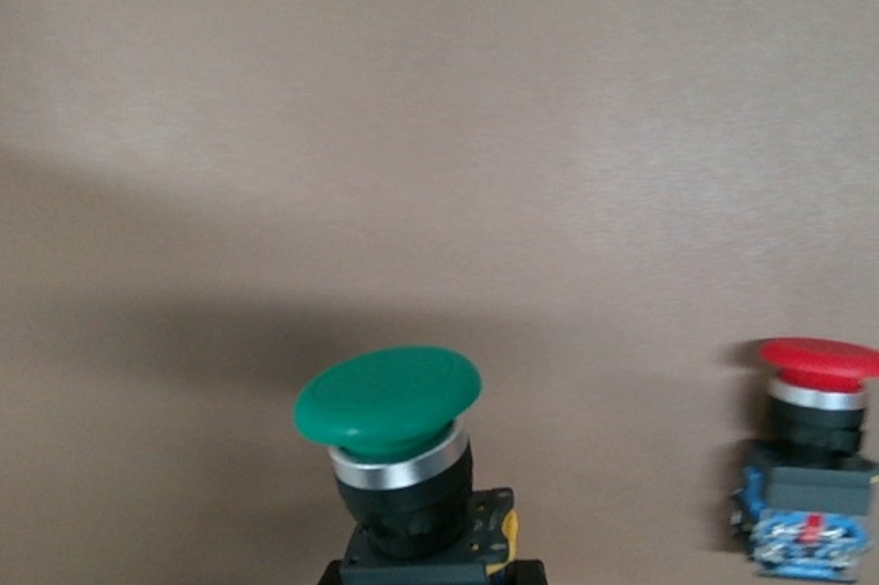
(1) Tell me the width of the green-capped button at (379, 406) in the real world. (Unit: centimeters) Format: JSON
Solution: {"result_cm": 3.6}
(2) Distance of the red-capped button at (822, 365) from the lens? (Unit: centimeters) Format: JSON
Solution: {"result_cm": 18.7}
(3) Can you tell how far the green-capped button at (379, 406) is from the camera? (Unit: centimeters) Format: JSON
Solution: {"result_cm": 11.8}
